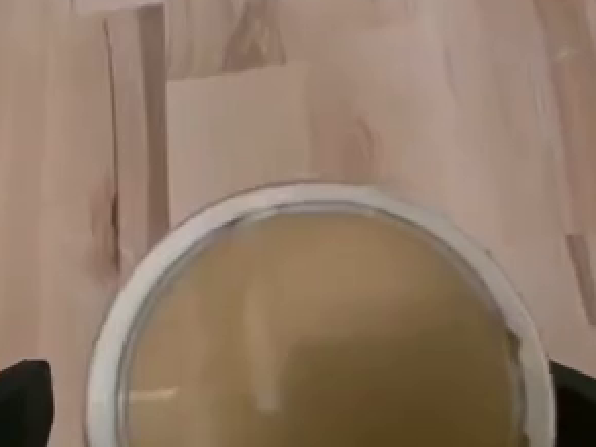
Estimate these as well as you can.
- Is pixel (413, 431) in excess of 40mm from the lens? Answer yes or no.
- yes
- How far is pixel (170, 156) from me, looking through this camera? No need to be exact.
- Around 22cm.
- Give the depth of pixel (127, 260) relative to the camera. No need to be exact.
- It's 21cm away.
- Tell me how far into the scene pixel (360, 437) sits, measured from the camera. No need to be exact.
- Approximately 9cm.
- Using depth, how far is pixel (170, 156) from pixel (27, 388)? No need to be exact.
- I'd say 14cm.
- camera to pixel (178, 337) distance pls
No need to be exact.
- 9cm or so.
